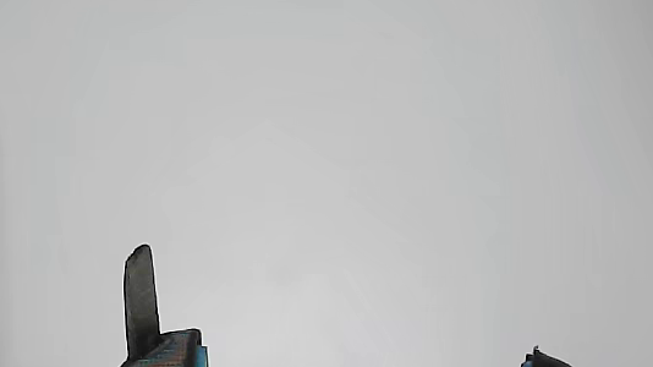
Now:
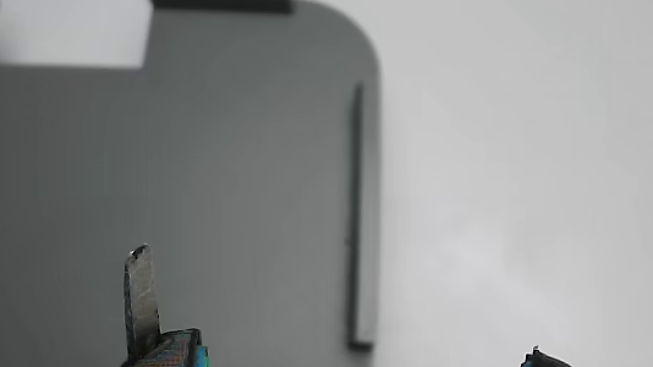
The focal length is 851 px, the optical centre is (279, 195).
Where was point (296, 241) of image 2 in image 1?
out of view
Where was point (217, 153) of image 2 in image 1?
out of view
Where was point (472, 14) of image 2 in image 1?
[61, 29]
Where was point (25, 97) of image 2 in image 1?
out of view
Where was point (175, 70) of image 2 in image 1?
out of view
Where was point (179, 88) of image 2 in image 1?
out of view
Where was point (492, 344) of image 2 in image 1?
[105, 345]
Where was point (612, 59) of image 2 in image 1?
[211, 30]
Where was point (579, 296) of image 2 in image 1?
[195, 277]
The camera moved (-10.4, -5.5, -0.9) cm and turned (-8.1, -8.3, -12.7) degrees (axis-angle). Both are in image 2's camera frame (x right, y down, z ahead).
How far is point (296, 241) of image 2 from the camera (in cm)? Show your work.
Same point in image 1: out of view, so can't triangulate
Depth by eye ≈ 26.8 cm
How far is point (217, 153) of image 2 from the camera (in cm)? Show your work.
Same point in image 1: out of view, so can't triangulate
Depth by eye ≈ 28.2 cm
